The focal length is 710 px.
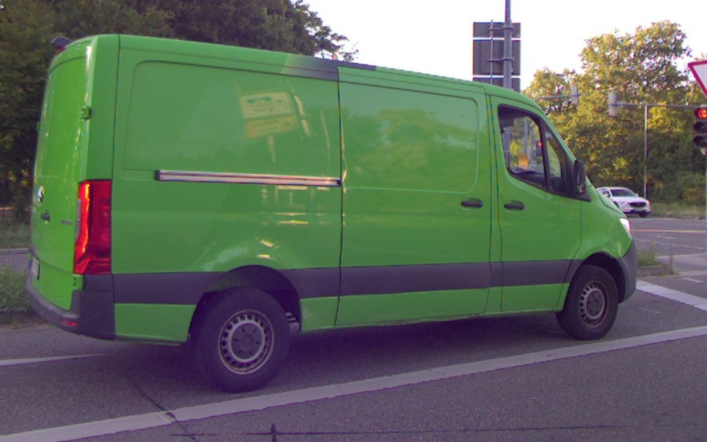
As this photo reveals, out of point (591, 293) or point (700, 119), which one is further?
point (700, 119)

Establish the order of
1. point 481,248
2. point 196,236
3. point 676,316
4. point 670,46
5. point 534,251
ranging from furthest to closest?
point 670,46
point 676,316
point 534,251
point 481,248
point 196,236

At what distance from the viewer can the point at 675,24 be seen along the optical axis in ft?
251

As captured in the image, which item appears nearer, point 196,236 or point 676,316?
point 196,236

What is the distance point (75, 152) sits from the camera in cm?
436

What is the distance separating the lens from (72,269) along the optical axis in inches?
173

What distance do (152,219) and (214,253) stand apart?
469mm

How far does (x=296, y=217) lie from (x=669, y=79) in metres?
85.0

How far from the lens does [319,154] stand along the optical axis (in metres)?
5.25

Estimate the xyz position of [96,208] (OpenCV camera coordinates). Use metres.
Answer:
(-1.60, -0.07, 4.37)

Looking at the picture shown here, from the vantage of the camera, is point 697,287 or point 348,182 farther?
point 697,287

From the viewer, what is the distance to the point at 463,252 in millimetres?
6048

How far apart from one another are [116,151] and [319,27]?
207 feet

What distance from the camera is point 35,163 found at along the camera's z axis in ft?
16.7

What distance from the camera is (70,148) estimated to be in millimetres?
4381

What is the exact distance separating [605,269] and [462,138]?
7.41ft

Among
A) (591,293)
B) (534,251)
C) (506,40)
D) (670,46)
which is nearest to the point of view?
(534,251)

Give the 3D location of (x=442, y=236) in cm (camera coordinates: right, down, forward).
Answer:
(72, 12, 590)

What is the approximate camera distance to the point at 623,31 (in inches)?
3045

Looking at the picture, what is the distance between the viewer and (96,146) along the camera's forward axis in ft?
14.4

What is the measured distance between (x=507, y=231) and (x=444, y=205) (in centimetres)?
78

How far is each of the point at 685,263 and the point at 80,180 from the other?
11.9 metres

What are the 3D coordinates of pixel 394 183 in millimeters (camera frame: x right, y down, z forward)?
(314, -283, 5602)
